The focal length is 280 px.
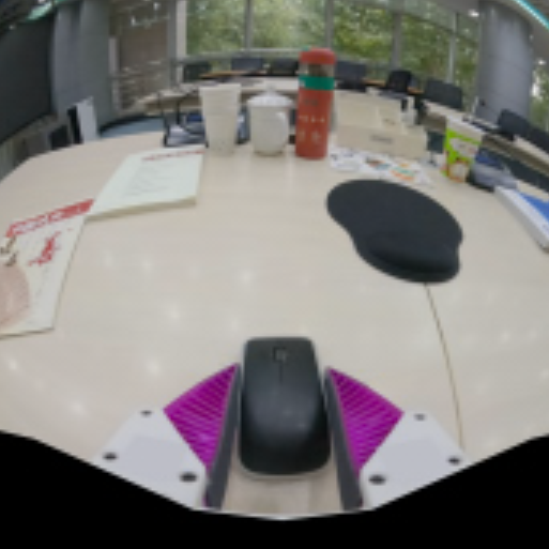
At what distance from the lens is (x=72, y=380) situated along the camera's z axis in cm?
18.2

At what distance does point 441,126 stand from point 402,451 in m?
1.914

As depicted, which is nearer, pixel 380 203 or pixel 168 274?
pixel 168 274

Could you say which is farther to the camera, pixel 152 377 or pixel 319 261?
pixel 319 261

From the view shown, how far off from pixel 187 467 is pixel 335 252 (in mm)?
272

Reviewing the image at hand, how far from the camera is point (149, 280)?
0.891 feet

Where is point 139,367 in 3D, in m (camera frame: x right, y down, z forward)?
(-0.110, 0.076, 0.201)

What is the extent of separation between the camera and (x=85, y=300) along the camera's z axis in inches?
9.75

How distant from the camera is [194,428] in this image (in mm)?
94

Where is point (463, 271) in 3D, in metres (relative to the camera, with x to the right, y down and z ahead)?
(0.234, -0.002, 0.290)

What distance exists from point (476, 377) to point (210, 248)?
0.305 metres

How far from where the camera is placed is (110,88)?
3.660 meters

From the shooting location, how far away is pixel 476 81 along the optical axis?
2.538m

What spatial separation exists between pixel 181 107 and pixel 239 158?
140.4cm

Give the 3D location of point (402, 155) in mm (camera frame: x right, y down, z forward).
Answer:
(296, -273, 560)

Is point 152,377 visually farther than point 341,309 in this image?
No

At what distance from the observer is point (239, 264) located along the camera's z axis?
0.291 metres

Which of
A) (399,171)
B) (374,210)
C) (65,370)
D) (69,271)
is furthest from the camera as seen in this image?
(399,171)

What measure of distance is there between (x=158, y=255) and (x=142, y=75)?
5530mm

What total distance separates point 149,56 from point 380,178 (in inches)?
218.24

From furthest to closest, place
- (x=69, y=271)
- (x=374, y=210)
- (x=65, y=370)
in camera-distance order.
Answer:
(x=374, y=210) > (x=69, y=271) > (x=65, y=370)

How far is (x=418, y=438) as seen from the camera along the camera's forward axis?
80 millimetres

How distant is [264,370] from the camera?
6.36 inches
